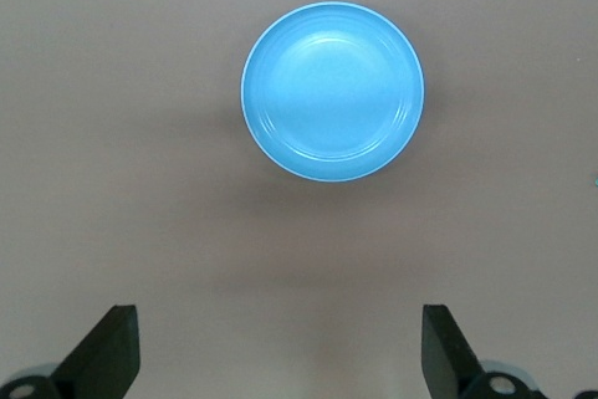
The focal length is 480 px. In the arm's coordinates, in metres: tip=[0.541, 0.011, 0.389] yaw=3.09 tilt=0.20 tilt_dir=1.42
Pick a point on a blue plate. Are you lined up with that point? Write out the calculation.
Blue plate: at (333, 91)
Where the gripper would land: (309, 90)
Error right in the picture ≈ 0.027 m
Error up in the picture ≈ -0.002 m
Picture right, in the arm's axes = (cos(yaw), sin(yaw)) = (cos(3.09), sin(3.09)) = (-0.999, 0.052)
Picture up, in the arm's axes = (-sin(yaw), cos(yaw)) = (-0.052, -0.999)
Move = error right × picture right + error up × picture up = 0.027 × (-0.999, 0.052) + (-0.002) × (-0.052, -0.999) = (-0.027, 0.003) m
New position = tip + move = (0.541, 0.011) + (-0.027, 0.003) = (0.514, 0.014) m
Length of the move = √((-0.027)² + 0.003²) = 0.027 m
Lined up (within 0.02 m)? 0.027 ≥ 0.02, so no
